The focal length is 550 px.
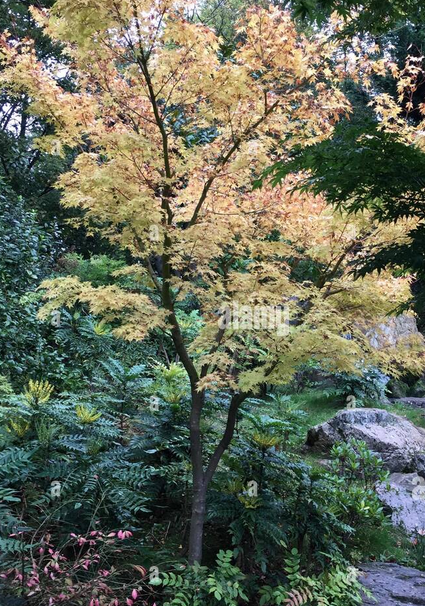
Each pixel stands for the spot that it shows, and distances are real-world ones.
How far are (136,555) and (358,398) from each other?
6913mm

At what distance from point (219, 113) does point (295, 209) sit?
959mm

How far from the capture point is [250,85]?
4.26m

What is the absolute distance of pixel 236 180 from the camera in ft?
15.1

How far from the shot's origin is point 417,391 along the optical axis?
12.3 meters

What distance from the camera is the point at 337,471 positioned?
263 inches

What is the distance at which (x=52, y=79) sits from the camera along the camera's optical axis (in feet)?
16.3

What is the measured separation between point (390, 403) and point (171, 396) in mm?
7114

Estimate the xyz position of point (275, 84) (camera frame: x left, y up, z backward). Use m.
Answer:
(-0.49, 1.67, -4.36)

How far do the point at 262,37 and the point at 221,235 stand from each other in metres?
1.48

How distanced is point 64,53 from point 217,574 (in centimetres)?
441

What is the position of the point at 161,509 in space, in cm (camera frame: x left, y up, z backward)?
(52, -212, -552)

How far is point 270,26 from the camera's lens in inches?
167

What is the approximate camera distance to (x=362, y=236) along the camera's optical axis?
481cm

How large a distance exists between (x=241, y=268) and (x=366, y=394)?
586 centimetres

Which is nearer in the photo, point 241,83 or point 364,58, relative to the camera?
point 241,83

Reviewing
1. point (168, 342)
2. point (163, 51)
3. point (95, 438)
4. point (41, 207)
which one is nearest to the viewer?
point (163, 51)

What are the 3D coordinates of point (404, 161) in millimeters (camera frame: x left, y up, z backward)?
(-1169, 860, -3348)

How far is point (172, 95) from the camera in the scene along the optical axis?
4.37m

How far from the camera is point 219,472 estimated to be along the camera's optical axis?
5.42 metres

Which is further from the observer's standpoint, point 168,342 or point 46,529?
point 168,342

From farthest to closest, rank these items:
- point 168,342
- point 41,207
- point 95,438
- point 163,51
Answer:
point 41,207, point 168,342, point 95,438, point 163,51

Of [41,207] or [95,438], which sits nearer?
[95,438]
